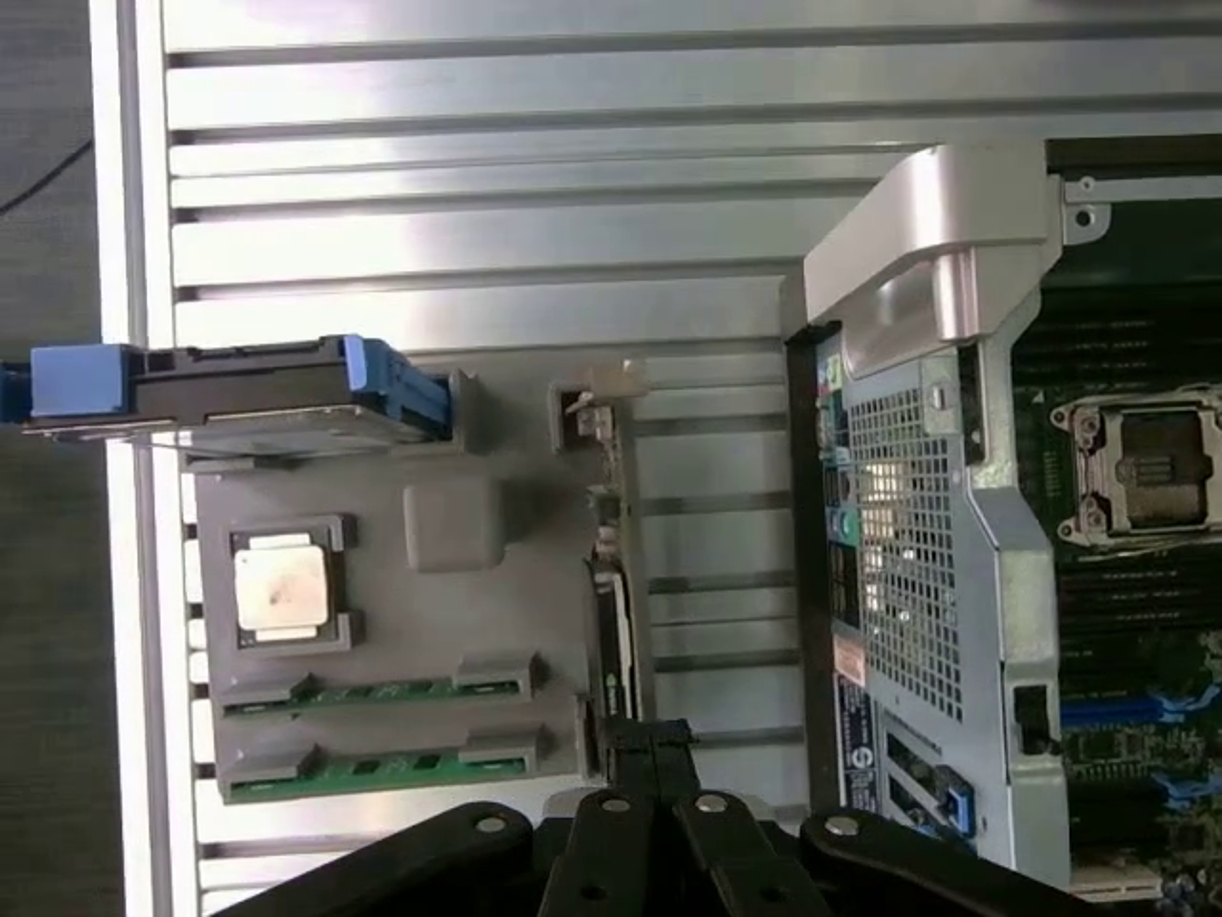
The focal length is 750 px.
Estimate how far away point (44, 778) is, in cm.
117.4
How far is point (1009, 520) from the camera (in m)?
0.22
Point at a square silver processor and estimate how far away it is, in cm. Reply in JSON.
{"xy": [281, 587], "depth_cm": 35.3}
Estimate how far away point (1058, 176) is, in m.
0.22
